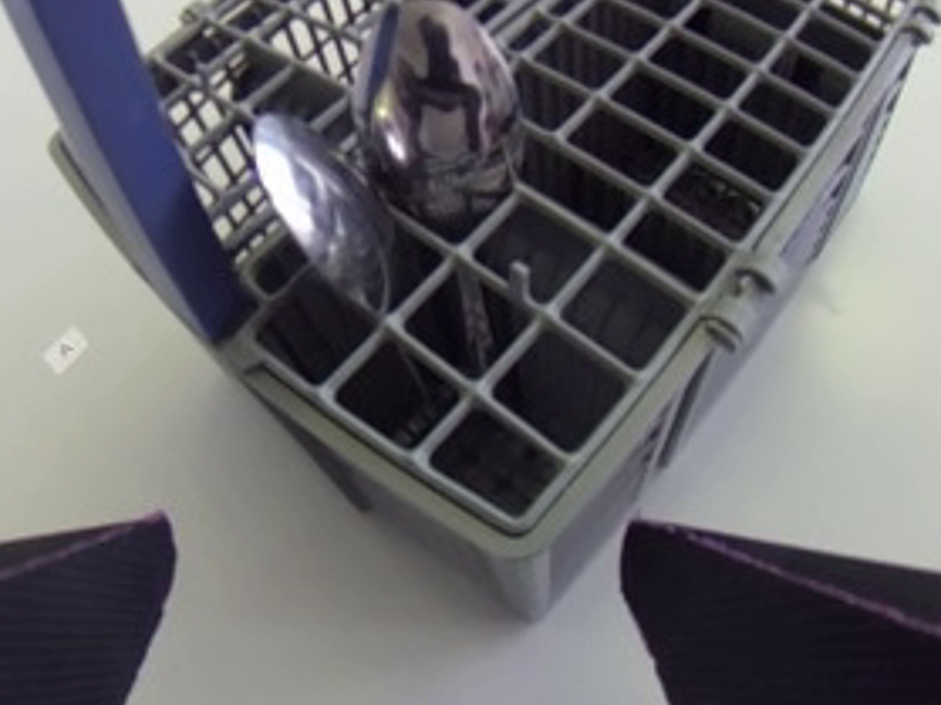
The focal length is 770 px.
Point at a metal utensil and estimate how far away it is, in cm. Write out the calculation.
Pixel: (328, 204)
Opposite edges: (266, 117), (391, 297)
Size in pixels = √((391 − 266)² + (297 − 117)²) = 219 px
Actual size ≈ 3.5 cm
Depth = focal length × actual size / size in pixels = 770 × 3.5 / 219 = 12.3 cm
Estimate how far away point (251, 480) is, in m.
0.248
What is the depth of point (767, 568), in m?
0.067
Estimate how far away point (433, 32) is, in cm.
11.2
